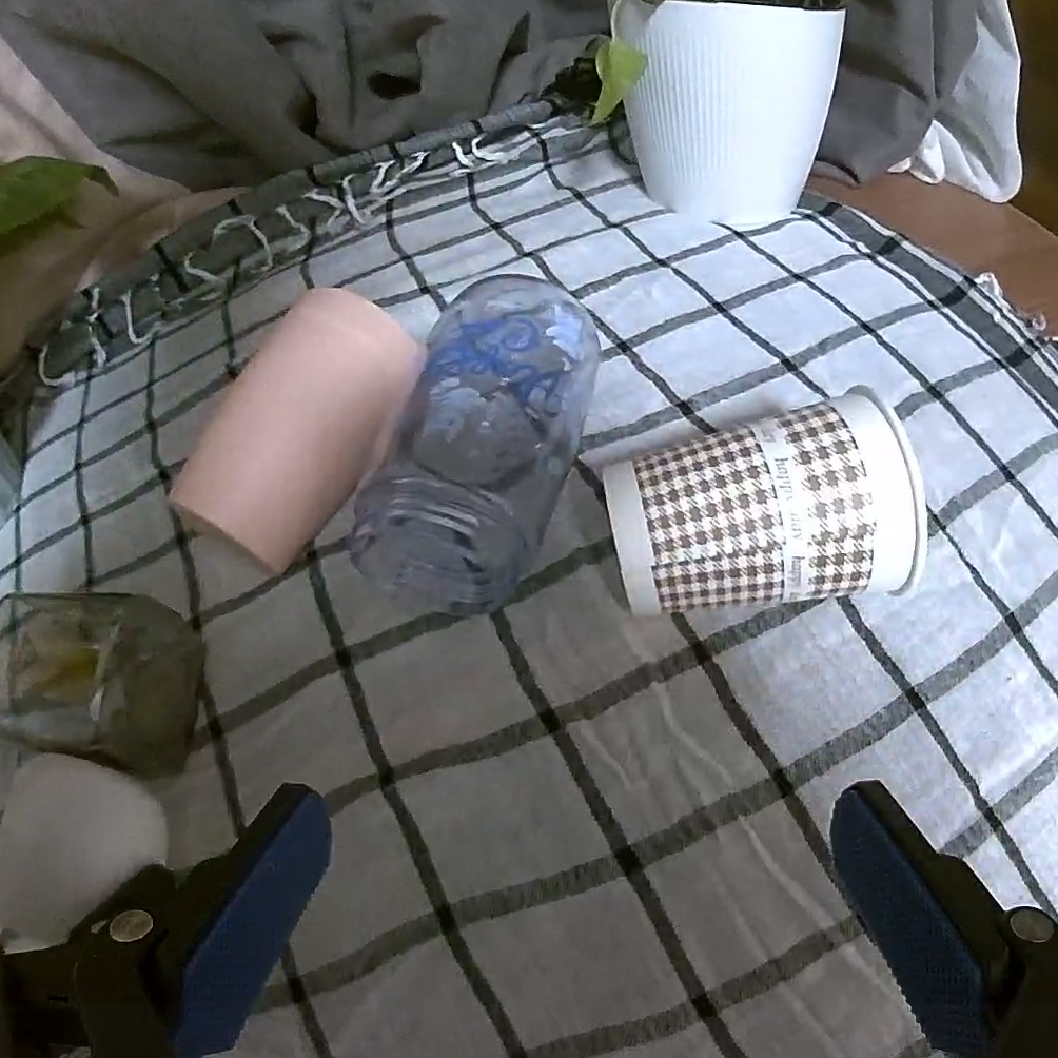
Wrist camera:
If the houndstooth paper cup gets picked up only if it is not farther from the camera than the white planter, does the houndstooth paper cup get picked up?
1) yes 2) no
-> 1) yes
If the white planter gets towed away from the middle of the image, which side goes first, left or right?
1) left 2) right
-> 2) right
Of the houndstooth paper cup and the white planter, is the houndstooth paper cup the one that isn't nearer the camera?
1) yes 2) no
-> 2) no
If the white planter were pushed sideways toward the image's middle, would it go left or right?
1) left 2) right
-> 1) left
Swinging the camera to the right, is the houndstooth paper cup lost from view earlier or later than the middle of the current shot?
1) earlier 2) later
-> 2) later
